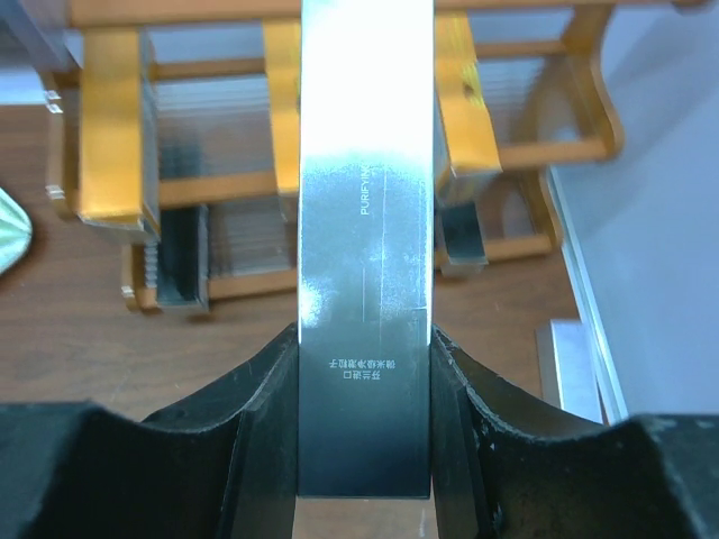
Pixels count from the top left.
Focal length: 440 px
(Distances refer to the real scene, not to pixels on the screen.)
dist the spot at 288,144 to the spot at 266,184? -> Around 5.2 centimeters.
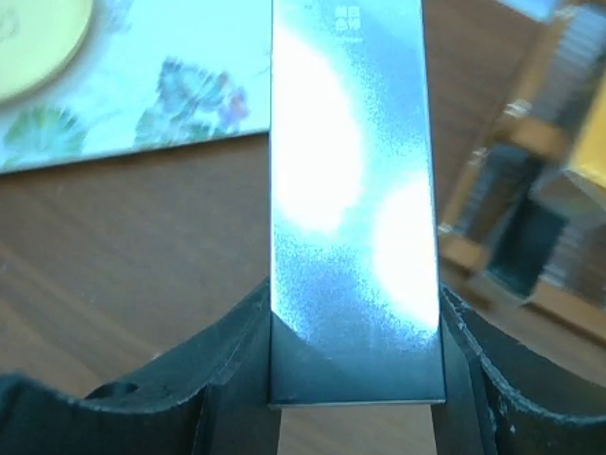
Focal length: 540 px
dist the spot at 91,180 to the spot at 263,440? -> Around 43.0 centimeters.
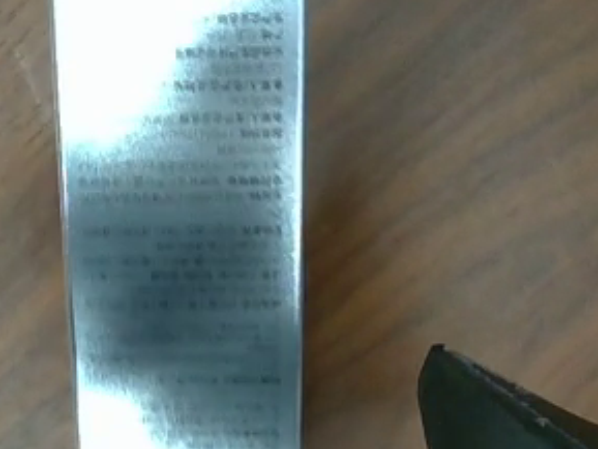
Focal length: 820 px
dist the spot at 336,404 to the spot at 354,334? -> Around 1.8 centimeters.
